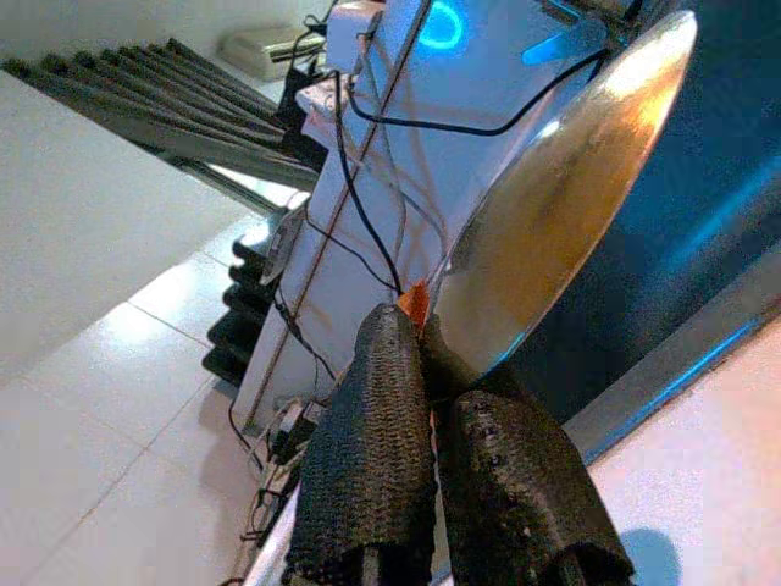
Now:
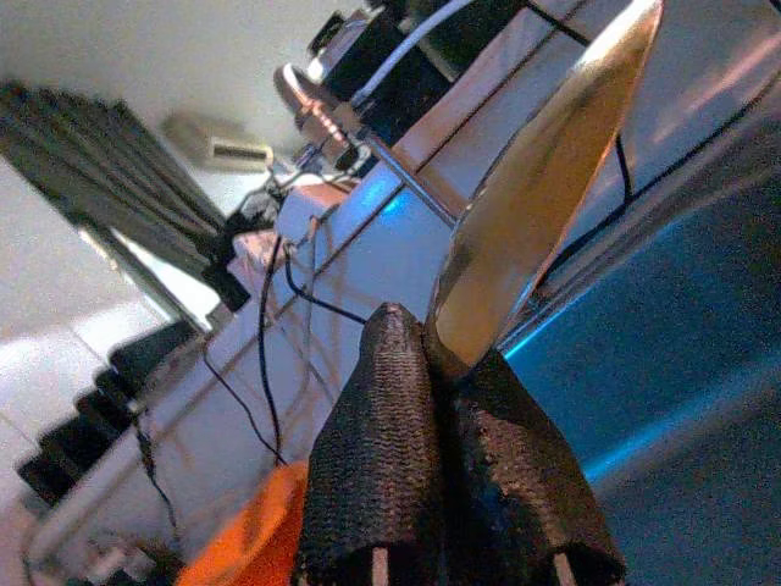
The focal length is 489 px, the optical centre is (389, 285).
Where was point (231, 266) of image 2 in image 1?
[304, 128]
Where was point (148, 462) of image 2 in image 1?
[294, 328]
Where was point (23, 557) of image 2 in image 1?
[232, 427]
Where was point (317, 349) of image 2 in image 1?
[405, 178]
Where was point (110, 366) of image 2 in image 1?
[236, 259]
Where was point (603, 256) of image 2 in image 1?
out of view
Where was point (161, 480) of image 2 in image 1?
[310, 342]
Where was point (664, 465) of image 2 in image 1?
out of view
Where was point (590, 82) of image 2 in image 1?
moved
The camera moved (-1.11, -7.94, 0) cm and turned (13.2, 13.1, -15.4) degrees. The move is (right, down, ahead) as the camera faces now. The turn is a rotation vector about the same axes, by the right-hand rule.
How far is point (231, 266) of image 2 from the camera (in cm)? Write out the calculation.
Same point in image 1: (304, 128)
Lens distortion: small
Without the rotation = (304, 128) rotated by (-13.2, -13.1, 15.4) degrees = (222, 208)
Disparity in y = 208 - 266 = -58 px
Pixels from centre = 208 - 285 = -77 px
Depth = (focal length * move down - pixels from centre * move ahead) / disparity = (489 * (-7.94) - (-77) * 0) / (-58) = (-3882.66 - 0) / (-58) = -3882.66 / (-58) = 66.9 cm
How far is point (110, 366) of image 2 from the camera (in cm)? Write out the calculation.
Same point in image 1: (236, 259)
Lens distortion: small
Without the rotation = (236, 259) rotated by (-13.2, -13.1, 15.4) degrees = (100, 314)
Disparity in y = 314 - 366 = -52 px
Pixels from centre = 314 - 285 = 29 px
Depth = (focal length * move down - pixels from centre * move ahead) / disparity = (489 * (-7.94) - 29 * 0) / (-52) = (-3882.66 - 0) / (-52) = -3882.66 / (-52) = 74.7 cm
